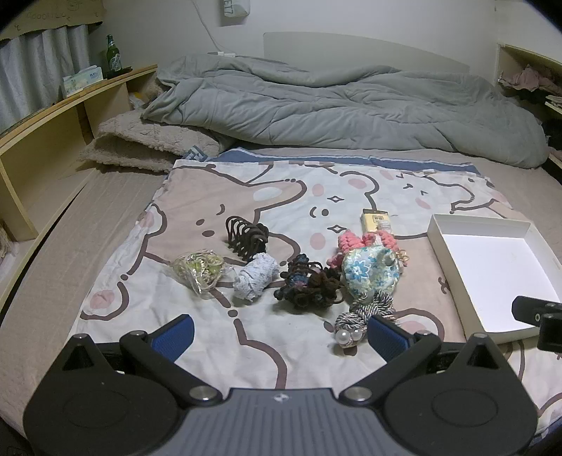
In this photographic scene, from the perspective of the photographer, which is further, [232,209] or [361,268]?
[232,209]

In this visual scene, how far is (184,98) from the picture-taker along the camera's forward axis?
2.099 feet

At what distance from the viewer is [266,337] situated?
33.9cm

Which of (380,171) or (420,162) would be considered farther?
(420,162)

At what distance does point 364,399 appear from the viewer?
0.189 ft

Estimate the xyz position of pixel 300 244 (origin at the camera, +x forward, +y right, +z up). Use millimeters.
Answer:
(465, 35, 21)

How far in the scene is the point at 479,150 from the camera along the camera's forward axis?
764 mm

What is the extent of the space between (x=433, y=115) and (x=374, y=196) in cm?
56.8

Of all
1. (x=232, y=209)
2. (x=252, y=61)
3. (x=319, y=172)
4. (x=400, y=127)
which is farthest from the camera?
(x=252, y=61)

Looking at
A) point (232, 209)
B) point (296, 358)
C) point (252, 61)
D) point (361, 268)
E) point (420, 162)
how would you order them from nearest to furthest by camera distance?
1. point (296, 358)
2. point (361, 268)
3. point (232, 209)
4. point (420, 162)
5. point (252, 61)

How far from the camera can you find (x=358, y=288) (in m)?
0.354

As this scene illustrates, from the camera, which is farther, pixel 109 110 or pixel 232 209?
pixel 109 110

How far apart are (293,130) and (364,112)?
0.279 m

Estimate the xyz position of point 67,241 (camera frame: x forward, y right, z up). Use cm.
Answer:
(49.1, -53.2, 3.8)

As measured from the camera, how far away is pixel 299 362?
12.17 inches

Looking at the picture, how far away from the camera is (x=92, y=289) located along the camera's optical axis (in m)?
0.364

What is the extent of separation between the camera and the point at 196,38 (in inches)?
35.73

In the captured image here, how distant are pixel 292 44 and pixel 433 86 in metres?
0.697

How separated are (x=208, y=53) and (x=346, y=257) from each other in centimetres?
115.9

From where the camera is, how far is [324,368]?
30.2cm

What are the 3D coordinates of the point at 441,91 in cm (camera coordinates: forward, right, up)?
(86.3, 74.2, 76.3)

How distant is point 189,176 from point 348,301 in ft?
1.595

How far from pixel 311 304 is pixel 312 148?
586mm
